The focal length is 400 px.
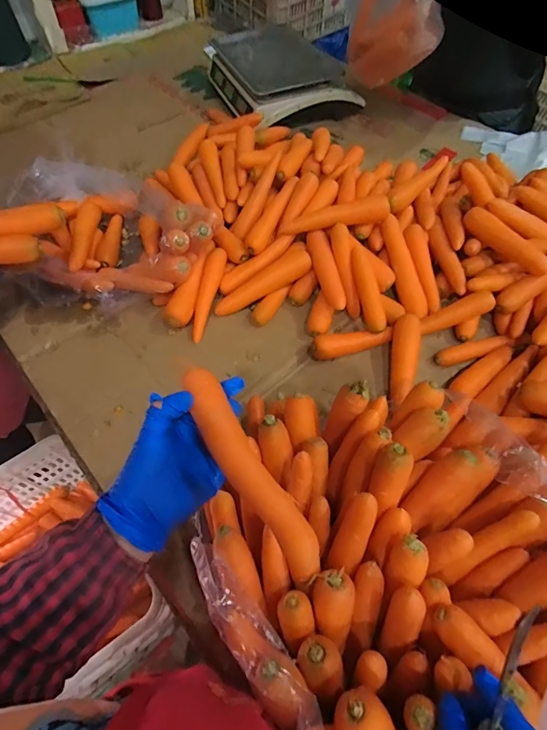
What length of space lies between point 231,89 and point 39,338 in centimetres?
80.1

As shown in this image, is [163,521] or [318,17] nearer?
[163,521]

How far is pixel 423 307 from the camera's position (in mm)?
660

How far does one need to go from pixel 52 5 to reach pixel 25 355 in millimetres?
1214

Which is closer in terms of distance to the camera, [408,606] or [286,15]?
[408,606]

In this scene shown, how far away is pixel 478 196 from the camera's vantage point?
0.680 m

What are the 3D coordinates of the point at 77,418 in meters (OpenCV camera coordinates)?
(-0.297, 0.081, 0.607)

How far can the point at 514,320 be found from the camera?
64.7cm

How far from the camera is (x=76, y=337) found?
68.3 cm

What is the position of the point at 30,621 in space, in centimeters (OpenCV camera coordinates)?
(-17.4, 18.3, 28.6)

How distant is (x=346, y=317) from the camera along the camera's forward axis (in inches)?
27.54

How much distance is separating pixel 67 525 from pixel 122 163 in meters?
0.881

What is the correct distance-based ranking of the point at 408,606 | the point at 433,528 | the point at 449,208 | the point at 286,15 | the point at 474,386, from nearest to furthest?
the point at 408,606, the point at 433,528, the point at 474,386, the point at 449,208, the point at 286,15

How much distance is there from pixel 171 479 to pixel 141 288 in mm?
438

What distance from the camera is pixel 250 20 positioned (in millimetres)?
1395

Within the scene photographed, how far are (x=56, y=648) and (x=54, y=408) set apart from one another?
0.391 meters

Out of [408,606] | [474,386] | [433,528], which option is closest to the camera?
[408,606]

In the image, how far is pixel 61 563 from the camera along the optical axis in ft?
0.957

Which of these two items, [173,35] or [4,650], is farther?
[173,35]

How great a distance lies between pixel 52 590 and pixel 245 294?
0.509m

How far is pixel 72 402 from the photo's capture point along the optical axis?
0.624 metres

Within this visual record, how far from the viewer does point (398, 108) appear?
3.477 feet

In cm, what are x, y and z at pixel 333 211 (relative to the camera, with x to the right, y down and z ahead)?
(10.2, -25.8, 67.3)
